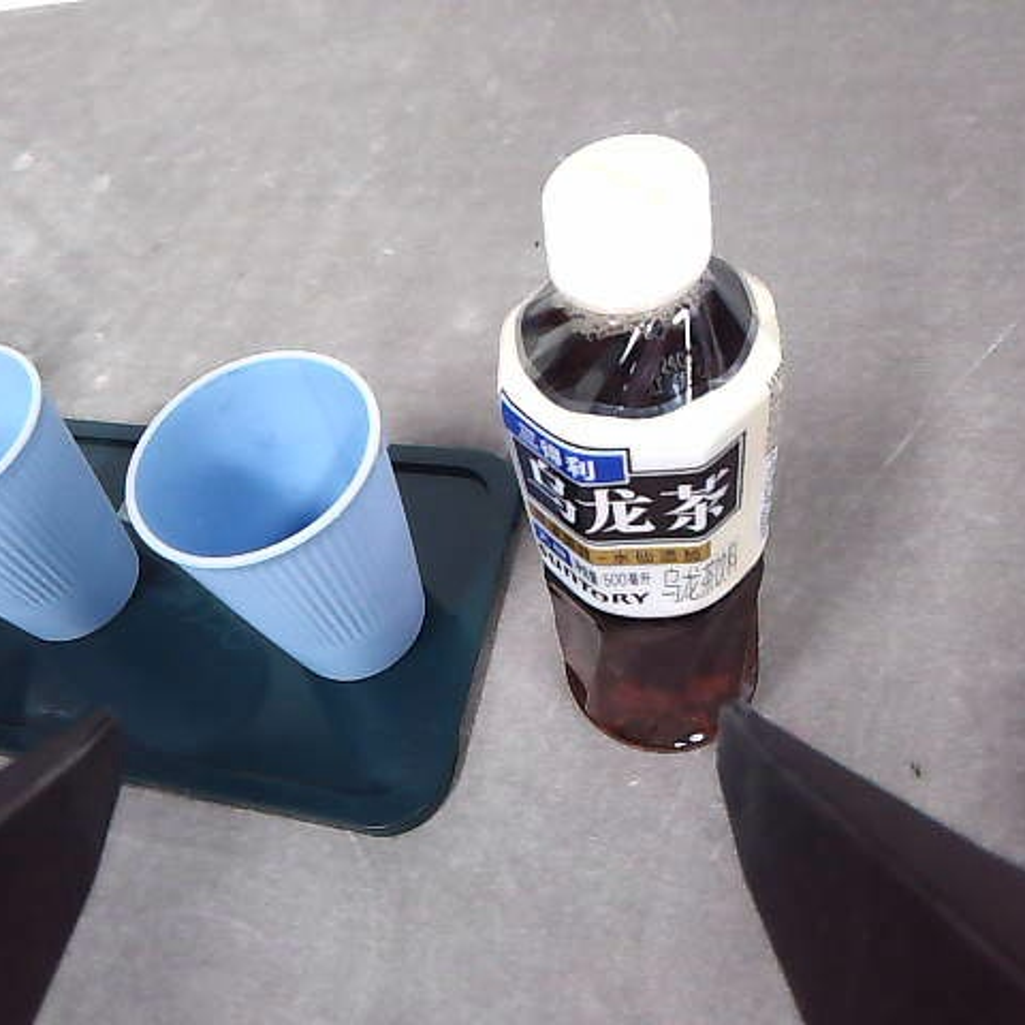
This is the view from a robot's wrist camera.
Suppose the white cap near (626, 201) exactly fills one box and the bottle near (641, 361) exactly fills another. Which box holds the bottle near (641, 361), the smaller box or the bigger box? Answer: the bigger box
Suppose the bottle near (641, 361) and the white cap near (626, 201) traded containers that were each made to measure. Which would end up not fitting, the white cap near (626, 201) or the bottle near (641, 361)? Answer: the bottle
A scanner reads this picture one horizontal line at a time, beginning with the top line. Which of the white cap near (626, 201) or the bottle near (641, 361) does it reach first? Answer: the white cap
